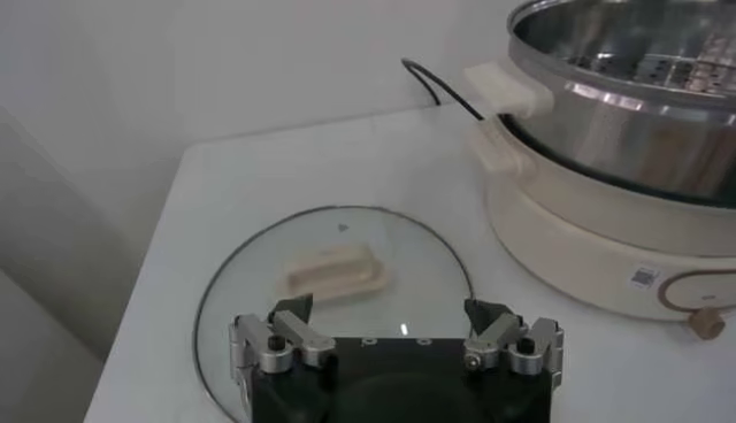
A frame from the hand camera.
* **the spot at (436, 320) distance from viewpoint (centimetres):** 35.8
* **the spot at (192, 281) distance from viewpoint (centimetres):** 41.3
* **the spot at (185, 150) distance from viewpoint (centimetres):** 63.4
* **the spot at (257, 77) distance from viewpoint (centimetres):** 58.6
* **the spot at (616, 315) distance from viewpoint (centimetres):** 34.9
* **the spot at (62, 146) distance from viewpoint (centimetres):** 59.2
